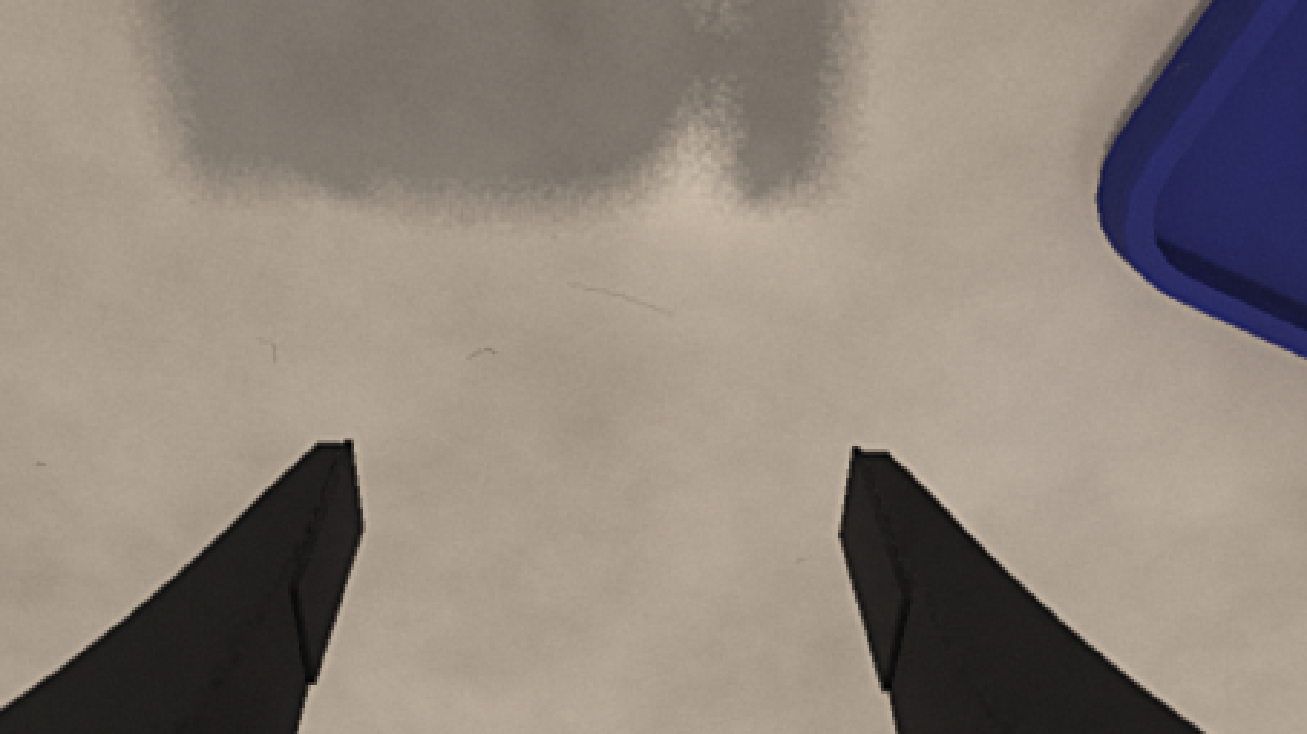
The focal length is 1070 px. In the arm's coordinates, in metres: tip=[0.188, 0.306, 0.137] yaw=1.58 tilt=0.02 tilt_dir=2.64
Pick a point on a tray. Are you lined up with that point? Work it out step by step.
Tray: pixel (1305, 113)
Spot straight below the gripper: (602, 264)
Error right in the image ≈ 0.136 m
Error up in the image ≈ 0.036 m
Image right, in the arm's axes = (cos(yaw), sin(yaw)) = (cos(1.58), sin(1.58)) = (-0.009, 1.000)
Image up, in the arm's axes = (-sin(yaw), cos(yaw)) = (-1.000, -0.009)
Move = error right · image right + error up · image up = 0.136 · (-0.009, 1.000) + 0.036 · (-1.000, -0.009) = (-0.037, 0.136) m
New position = tip + move = (0.188, 0.306) + (-0.037, 0.136) = (0.151, 0.442) m
Length of the move = √((-0.037)² + 0.136²) = 0.141 m
Lined up (within 0.02 m)? 0.141 ≥ 0.02, so no
